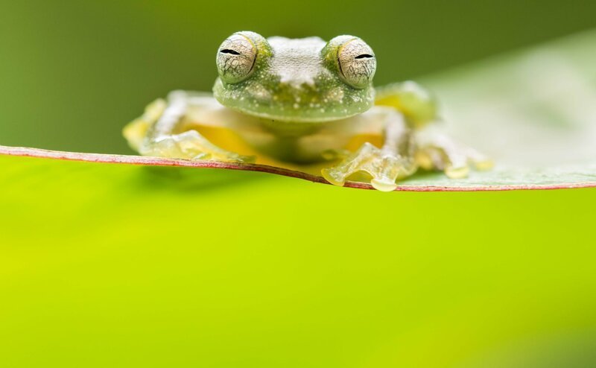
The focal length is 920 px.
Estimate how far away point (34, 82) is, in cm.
6.1
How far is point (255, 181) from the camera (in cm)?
3.6
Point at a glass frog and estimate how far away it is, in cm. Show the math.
Position in the image: (302, 115)
Opposite edges: (147, 106), (487, 159)
Size in the image = sqrt((487 - 147)^2 + (159 - 106)^2) = 344 px
Real size: about 1.8 cm
Depth = focal length * real size / size in the image = 920 * 1.8 / 344 = 4.8 cm
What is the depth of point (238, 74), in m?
0.046
